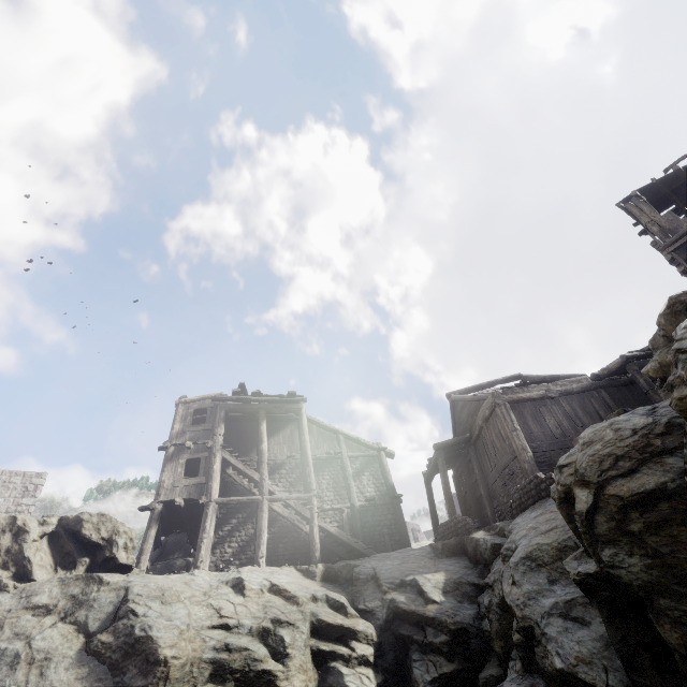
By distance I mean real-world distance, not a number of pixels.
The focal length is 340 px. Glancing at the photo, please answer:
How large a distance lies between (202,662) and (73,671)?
265 cm

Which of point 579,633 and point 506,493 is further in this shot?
point 506,493

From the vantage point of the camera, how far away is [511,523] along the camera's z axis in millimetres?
11516

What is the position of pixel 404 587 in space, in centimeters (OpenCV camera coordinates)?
(204, 821, 1155)

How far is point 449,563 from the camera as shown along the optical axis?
40.5 feet

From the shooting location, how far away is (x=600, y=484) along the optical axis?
460 centimetres

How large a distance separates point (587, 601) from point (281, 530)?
577 inches

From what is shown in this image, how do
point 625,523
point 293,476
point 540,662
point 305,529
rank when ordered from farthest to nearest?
point 293,476 > point 305,529 > point 540,662 > point 625,523

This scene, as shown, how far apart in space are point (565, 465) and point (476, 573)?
330 inches

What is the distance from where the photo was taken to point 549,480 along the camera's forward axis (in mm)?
9898

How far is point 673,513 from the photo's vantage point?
3871 millimetres

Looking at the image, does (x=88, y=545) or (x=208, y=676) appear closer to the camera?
(x=208, y=676)

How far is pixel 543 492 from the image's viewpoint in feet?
33.4

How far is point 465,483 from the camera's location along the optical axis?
67.3 feet

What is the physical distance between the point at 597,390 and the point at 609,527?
14892 mm

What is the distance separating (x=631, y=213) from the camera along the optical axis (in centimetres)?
1378

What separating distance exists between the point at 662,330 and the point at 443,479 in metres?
15.3

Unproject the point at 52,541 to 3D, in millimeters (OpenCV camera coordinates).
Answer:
(-8849, 6013, 10430)

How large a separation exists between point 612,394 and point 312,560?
1576 centimetres

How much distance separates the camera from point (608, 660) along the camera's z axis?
4688 millimetres

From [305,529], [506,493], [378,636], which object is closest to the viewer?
[378,636]

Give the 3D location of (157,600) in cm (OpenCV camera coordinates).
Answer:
(-477, 659, 880)

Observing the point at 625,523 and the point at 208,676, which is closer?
the point at 625,523
